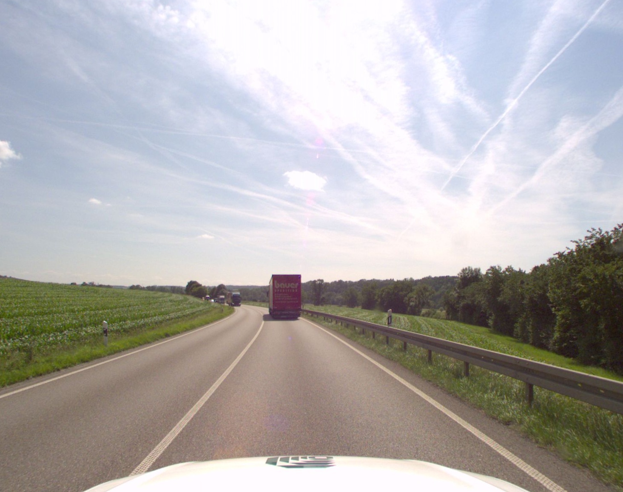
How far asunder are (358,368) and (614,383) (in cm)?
566

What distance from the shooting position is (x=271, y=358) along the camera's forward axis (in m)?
10.9

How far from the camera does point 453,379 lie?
722 centimetres

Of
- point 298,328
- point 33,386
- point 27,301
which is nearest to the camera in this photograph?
point 33,386

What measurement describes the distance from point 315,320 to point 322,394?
2507cm

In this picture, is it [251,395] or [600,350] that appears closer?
[251,395]

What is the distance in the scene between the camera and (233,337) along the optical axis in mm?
17637

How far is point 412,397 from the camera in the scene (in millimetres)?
6296

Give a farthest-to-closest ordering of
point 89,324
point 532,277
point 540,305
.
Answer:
1. point 532,277
2. point 540,305
3. point 89,324

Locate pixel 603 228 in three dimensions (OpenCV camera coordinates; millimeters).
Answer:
(21781, -1148, 32307)

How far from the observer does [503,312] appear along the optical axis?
6507 centimetres

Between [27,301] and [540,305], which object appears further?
[540,305]

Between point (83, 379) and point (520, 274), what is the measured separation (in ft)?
184

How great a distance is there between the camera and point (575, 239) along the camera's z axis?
34.6m

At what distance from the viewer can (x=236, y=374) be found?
27.7ft

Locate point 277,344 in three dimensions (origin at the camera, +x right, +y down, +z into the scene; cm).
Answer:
(-126, 351, 1451)

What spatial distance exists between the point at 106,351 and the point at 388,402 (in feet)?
30.3

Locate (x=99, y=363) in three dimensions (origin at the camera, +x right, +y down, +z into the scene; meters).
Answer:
(-5.62, 3.04, 10.34)

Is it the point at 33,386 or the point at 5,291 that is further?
the point at 5,291

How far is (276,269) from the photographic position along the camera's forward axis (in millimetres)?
35280

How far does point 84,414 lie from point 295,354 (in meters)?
6.78

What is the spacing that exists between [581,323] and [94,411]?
37.7 metres

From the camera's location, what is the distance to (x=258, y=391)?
6.72 meters
